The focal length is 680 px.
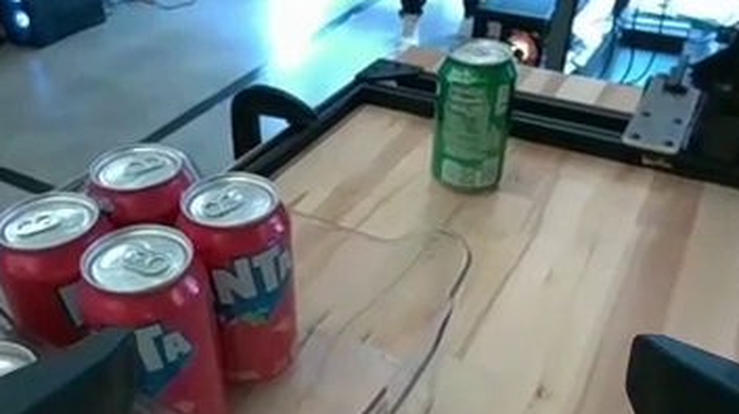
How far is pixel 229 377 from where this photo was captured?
0.408 m

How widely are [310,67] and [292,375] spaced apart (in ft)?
9.921

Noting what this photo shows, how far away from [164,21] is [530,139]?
3.670m

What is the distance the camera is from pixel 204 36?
375.5 centimetres

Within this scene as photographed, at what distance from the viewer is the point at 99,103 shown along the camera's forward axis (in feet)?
9.935

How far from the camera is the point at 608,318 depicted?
0.489 m

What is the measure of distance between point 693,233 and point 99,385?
0.581m

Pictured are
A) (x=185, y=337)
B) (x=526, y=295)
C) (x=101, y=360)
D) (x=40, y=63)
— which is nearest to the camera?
(x=101, y=360)

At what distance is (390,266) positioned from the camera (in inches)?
21.11

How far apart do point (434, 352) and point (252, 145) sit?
370 millimetres

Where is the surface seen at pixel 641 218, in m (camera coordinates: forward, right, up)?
(0.600, 0.233, -0.011)

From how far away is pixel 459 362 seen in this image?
451 mm

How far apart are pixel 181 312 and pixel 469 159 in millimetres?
348

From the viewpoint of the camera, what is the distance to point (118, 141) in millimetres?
2732

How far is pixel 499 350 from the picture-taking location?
0.462 metres

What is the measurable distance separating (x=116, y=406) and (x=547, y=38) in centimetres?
235.6

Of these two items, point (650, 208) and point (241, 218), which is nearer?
point (241, 218)

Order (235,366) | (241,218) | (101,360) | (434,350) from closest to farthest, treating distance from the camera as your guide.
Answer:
(101,360) → (241,218) → (235,366) → (434,350)

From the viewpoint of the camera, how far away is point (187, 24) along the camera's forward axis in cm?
392.8

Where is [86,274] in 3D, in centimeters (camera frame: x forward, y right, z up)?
(31.9, -13.8, -3.3)

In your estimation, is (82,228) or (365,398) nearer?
(82,228)

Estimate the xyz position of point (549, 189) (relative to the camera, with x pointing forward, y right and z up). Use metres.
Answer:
(0.639, 0.164, 0.015)
